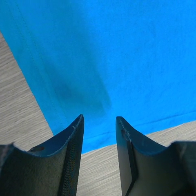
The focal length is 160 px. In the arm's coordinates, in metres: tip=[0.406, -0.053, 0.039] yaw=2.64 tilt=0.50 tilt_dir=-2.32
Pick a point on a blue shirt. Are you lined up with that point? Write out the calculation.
Blue shirt: pixel (136, 53)
Spot straight below the gripper: (98, 107)
Gap right in the image ≈ 0.037 m
Gap up in the image ≈ 0.056 m
Image right, in the arm's axes = (cos(yaw), sin(yaw)) = (cos(2.64), sin(2.64)) = (-0.877, 0.481)
Image up, in the arm's axes = (-sin(yaw), cos(yaw)) = (-0.481, -0.877)
Move = gap right · image right + gap up · image up = 0.037 · (-0.877, 0.481) + 0.056 · (-0.481, -0.877) = (-0.059, -0.031) m
New position = tip + move = (0.406, -0.053) + (-0.059, -0.031) = (0.347, -0.084) m
Length of the move = √((-0.059)² + (-0.031)²) = 0.067 m
Lined up (within 0.02 m)? 0.067 ≥ 0.02, so no
